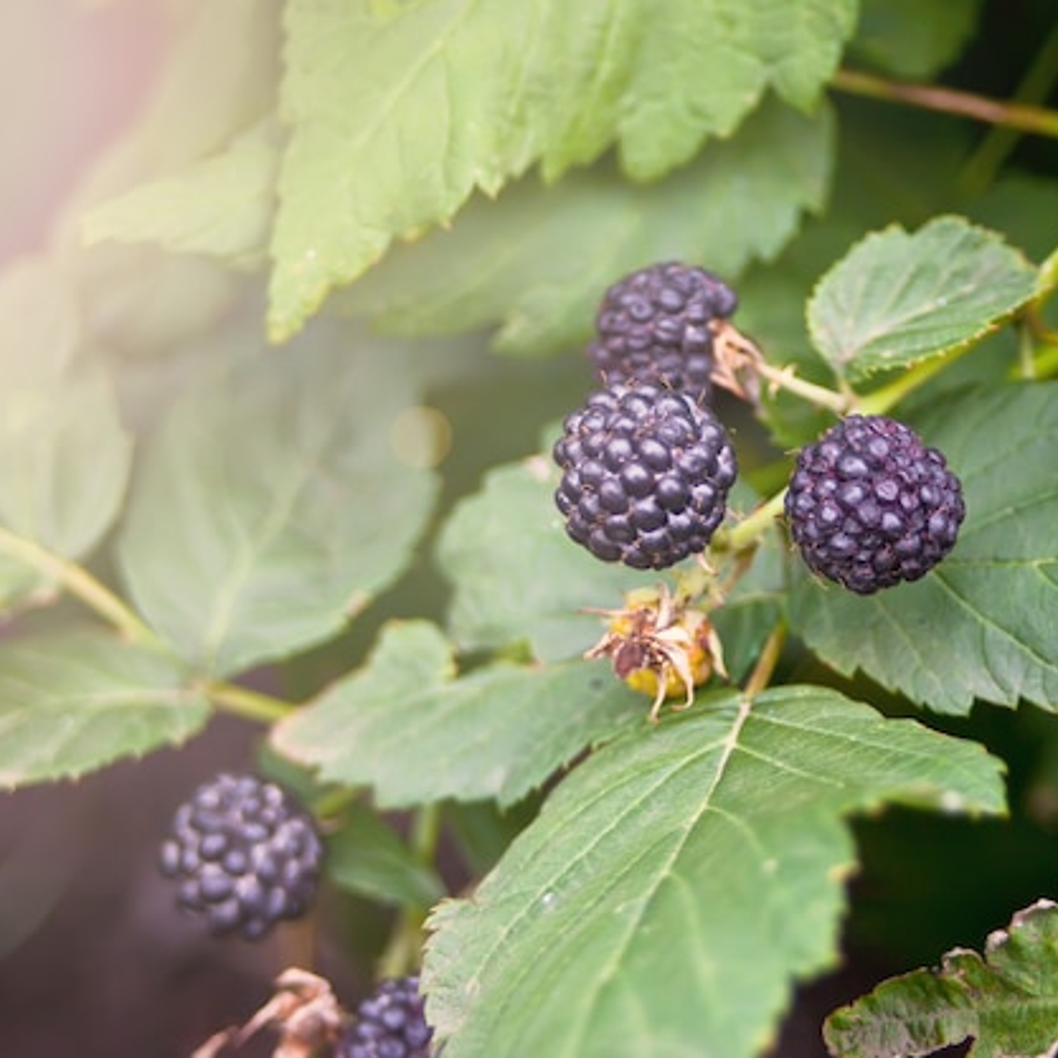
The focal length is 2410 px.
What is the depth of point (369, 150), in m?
0.298
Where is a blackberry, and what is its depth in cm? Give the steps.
Location: (643, 475)
Edges: (633, 384), (653, 567)
Size in pixels = sqrt((653 - 633)^2 + (567 - 384)^2) = 184 px
Physical size ≈ 2.0 cm
Depth = focal length * physical size / size in pixels = 2410 * 2.0 / 184 = 26.2 cm
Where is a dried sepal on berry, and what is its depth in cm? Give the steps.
Location: (660, 645)
Edges: (600, 610), (726, 676)
Size in pixels = sqrt((726 - 600)^2 + (676 - 610)^2) = 142 px
Physical size ≈ 1.6 cm
Depth = focal length * physical size / size in pixels = 2410 * 1.6 / 142 = 27.2 cm
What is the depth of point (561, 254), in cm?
33.7
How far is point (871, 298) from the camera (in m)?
0.286
